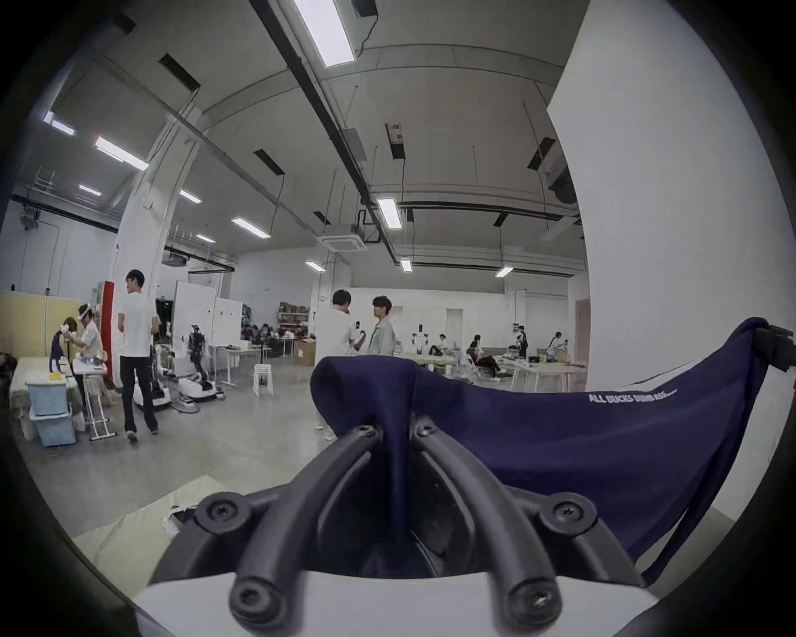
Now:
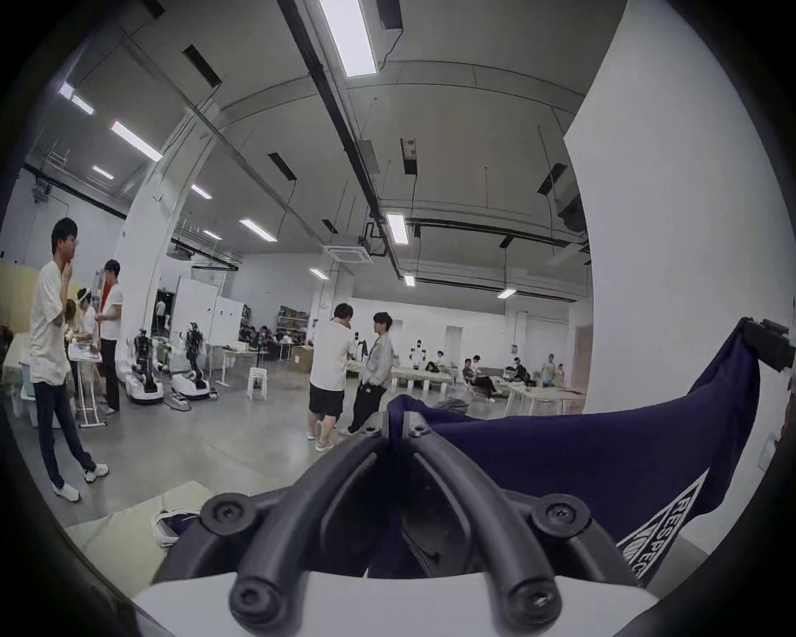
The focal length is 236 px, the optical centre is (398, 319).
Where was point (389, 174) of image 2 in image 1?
[376, 160]
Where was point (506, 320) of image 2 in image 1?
[506, 299]
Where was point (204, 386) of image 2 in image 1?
[210, 387]
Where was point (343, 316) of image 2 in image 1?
[342, 302]
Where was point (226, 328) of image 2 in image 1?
[227, 328]
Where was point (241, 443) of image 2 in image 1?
[251, 438]
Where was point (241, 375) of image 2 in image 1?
[246, 373]
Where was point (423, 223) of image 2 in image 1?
[415, 206]
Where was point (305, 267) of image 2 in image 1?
[301, 261]
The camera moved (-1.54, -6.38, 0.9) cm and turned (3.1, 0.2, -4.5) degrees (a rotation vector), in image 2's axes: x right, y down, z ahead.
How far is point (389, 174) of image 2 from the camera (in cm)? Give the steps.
Match in image 1: (376, 160)
Lens distortion: too large to triangulate
Estimated depth ≈ 519.6 cm
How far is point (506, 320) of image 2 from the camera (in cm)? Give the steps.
Match in image 1: (506, 299)
Lens distortion: small
Corrected for the turn = (506, 299) rotated by (-3.1, -0.2, 4.5) degrees = (506, 320)
Shift in x = 506 - 506 = 0 px, too small to triangulate
Estimated depth ≈ 845.4 cm
